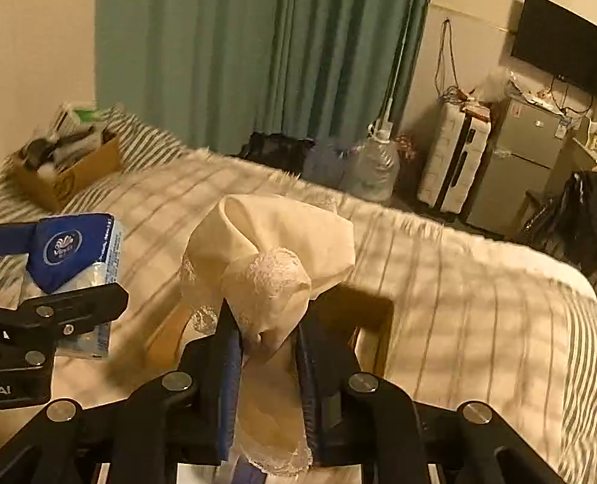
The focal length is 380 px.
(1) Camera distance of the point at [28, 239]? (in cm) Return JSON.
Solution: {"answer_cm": 17.2}
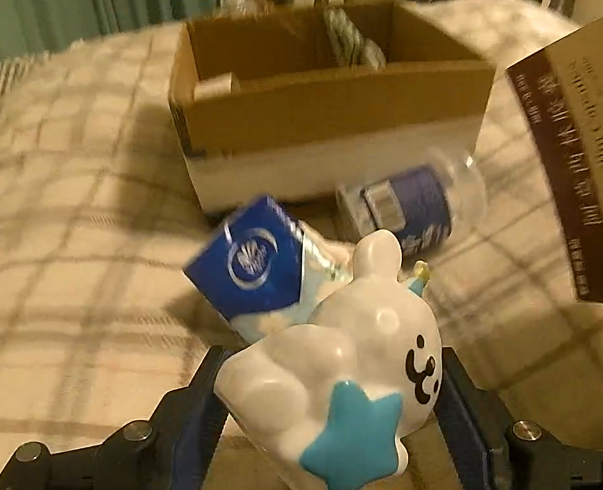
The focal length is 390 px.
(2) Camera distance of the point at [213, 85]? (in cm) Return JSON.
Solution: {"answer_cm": 28.3}
